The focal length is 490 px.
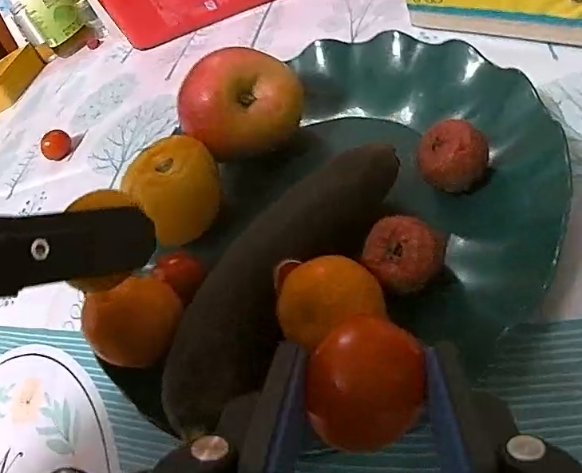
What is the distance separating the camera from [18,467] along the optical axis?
0.225 metres

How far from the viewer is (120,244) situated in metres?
0.135

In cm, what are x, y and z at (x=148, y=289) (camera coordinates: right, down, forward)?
(-5.8, 2.1, 19.1)

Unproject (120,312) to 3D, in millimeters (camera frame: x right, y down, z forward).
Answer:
(-67, 29, 183)

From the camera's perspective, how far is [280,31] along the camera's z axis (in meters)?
0.390

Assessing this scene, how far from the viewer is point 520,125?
0.651 feet

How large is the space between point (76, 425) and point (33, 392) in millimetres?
49

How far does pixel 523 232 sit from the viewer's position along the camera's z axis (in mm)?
167

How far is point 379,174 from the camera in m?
0.198

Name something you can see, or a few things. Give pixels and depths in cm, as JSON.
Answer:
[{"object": "round white coaster", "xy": [20, 467], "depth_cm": 22.4}, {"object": "red tomato", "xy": [365, 382], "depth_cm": 11.1}, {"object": "red apple", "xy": [242, 101], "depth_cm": 24.5}, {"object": "yellow-orange fruit", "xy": [173, 186], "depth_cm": 23.0}, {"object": "dark banana", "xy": [275, 254], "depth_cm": 19.1}]

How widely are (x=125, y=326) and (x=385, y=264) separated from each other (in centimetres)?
10.3

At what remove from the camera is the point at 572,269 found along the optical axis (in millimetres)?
170

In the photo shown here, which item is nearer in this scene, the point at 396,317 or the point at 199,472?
the point at 199,472

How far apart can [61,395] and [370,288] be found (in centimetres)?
19.0

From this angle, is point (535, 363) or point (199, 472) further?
point (535, 363)

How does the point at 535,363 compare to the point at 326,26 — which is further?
the point at 326,26

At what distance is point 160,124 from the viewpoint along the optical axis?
0.369 metres

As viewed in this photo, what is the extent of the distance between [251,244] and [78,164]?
26.3 centimetres
